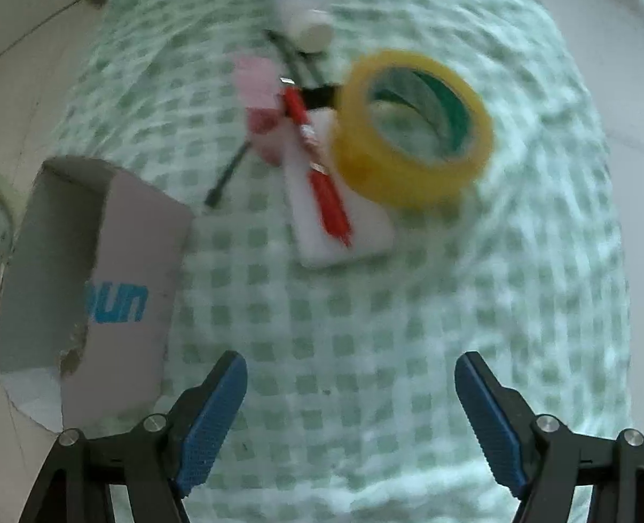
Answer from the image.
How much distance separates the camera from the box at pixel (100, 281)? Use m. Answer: 0.153 m.
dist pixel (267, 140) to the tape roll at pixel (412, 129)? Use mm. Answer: 118 mm.
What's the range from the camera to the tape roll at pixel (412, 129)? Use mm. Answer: 243 mm.
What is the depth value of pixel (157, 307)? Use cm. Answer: 21.9 cm.
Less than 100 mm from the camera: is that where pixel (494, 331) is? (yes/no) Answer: No.
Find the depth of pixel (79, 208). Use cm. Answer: 21.6 cm.
